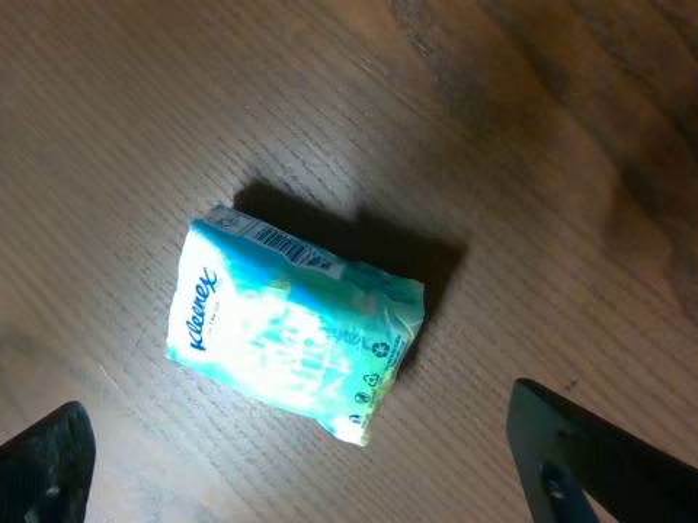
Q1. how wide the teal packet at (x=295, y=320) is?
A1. 71 millimeters.

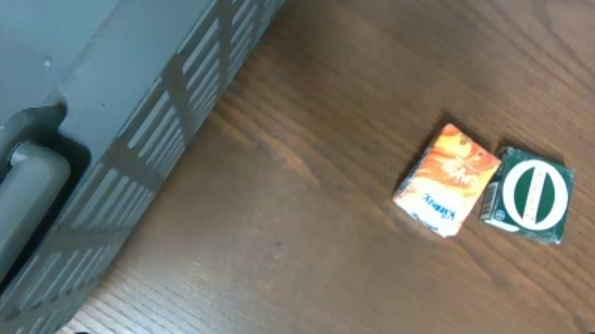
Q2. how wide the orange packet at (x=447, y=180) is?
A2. 53 millimeters.

